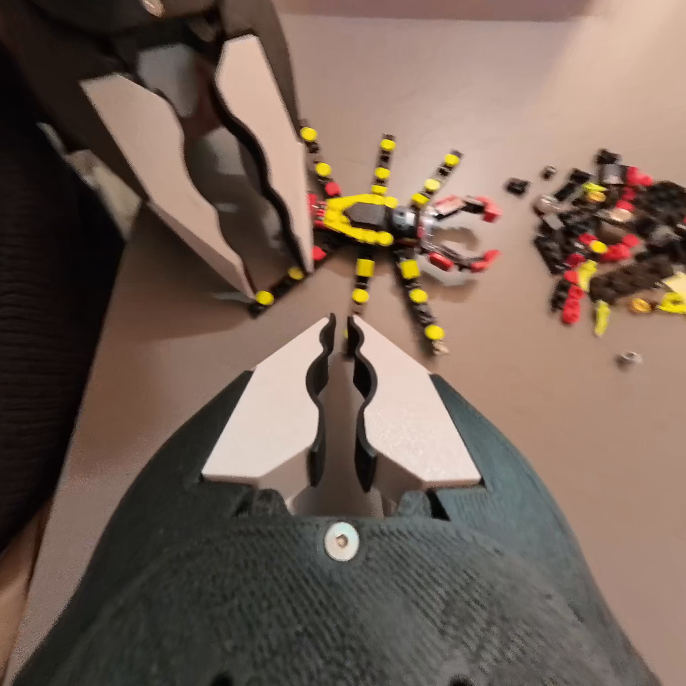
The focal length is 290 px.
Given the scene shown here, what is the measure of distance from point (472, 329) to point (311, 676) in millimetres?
167

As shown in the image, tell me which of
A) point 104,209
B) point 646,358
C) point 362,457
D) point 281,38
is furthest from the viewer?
point 104,209

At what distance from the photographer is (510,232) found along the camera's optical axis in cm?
18.9

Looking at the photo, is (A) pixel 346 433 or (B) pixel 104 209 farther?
(B) pixel 104 209

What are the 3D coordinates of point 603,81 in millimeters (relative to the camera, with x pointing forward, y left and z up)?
(220, -199, 200)

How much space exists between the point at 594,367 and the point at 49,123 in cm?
40.8

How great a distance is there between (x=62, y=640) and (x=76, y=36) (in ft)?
0.55

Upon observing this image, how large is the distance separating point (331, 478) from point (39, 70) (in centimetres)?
19.9

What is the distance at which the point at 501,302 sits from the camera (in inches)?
6.99

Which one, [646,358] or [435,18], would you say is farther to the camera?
[435,18]

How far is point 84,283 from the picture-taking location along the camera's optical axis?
174mm

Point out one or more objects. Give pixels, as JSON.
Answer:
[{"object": "small grey ring", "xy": [629, 358]}]

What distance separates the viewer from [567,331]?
0.17m

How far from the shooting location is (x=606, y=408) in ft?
0.53

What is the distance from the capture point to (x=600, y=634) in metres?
0.04

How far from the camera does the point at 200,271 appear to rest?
18.2cm

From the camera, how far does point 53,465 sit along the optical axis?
0.16 m

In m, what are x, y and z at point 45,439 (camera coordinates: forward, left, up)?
(0.153, 0.158, -0.051)
